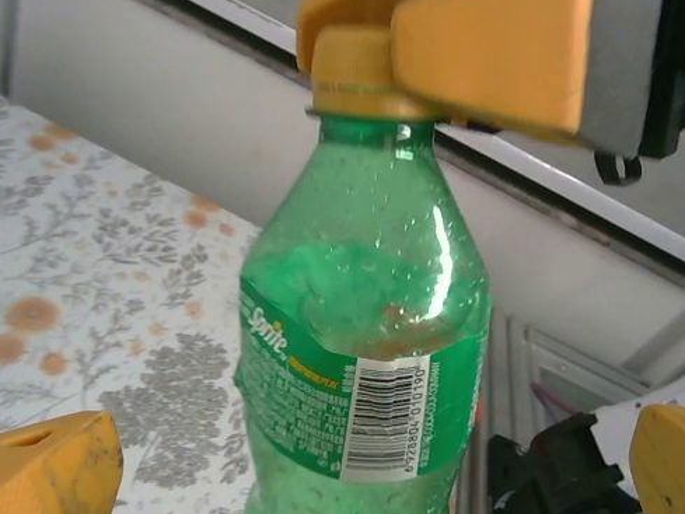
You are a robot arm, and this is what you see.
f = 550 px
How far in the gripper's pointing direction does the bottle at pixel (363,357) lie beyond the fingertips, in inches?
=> 0.7
